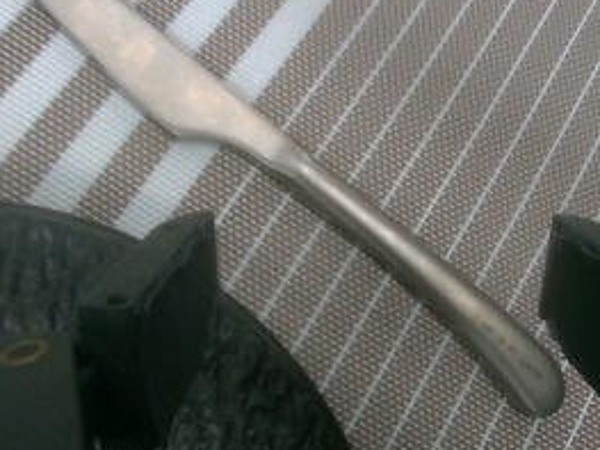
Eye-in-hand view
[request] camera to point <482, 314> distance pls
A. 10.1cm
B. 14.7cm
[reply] B
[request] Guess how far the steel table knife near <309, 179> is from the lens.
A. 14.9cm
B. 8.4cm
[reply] A
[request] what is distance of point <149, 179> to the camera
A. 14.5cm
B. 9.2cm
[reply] A
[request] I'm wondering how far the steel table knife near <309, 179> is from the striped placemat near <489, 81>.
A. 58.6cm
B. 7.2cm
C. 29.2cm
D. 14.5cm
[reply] B
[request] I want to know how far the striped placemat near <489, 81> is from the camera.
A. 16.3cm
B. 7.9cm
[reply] A
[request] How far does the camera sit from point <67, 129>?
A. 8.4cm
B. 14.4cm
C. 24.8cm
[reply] B
